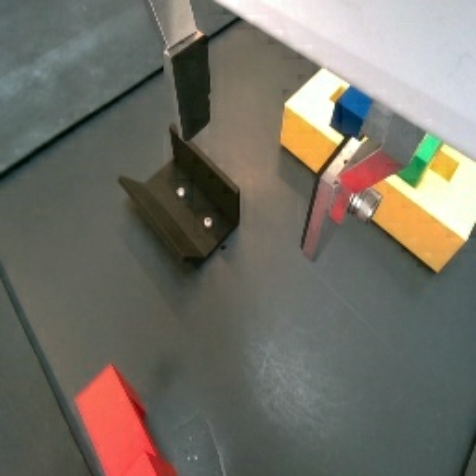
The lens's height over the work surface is 0.293m.
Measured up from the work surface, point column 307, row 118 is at 0.054m.
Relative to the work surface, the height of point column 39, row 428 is 0.021m.
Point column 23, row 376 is 0.019m above the work surface.
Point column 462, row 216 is 0.055m above the work surface.
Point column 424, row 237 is 0.030m above the work surface.
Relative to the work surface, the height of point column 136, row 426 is 0.070m.
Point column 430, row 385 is 0.000m above the work surface.
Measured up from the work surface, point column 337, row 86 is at 0.053m.
